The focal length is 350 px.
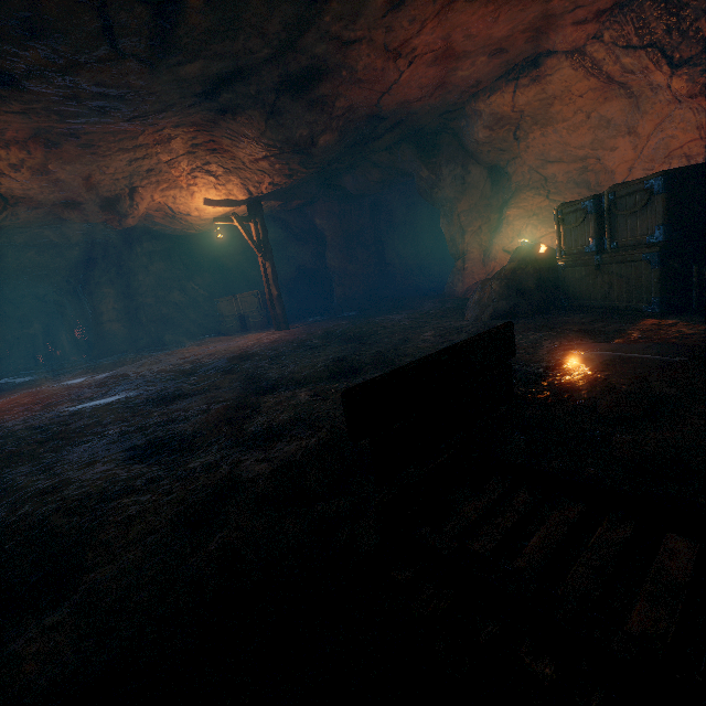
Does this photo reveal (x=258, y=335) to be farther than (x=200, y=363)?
Yes

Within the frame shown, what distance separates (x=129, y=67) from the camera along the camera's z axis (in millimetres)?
4926

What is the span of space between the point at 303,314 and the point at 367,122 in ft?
36.1

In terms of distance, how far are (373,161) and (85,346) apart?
66.4 ft

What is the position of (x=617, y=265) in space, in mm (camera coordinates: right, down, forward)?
(3871, -1285, 5172)

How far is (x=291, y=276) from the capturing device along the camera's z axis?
18.7m

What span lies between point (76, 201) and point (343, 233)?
9.36 metres

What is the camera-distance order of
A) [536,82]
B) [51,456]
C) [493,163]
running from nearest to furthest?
[51,456] < [536,82] < [493,163]

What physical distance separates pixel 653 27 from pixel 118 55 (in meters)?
8.38

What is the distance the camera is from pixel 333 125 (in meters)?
7.91

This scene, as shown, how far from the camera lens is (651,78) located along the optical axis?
21.8 feet

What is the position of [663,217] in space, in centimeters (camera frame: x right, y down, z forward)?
(387, -168, 439)

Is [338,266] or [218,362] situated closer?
[218,362]

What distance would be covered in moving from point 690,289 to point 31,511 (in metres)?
7.16

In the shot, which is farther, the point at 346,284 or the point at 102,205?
the point at 346,284

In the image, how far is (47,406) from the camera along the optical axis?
6820mm

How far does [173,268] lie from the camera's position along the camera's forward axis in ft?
60.1

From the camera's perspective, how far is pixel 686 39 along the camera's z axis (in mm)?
5840

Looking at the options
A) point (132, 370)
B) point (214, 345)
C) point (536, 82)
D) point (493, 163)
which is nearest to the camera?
point (536, 82)

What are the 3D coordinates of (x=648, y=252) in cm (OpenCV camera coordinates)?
(385, -132, 460)

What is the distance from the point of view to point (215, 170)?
402 inches

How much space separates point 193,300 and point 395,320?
1437 cm

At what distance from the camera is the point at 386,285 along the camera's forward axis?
17.4m
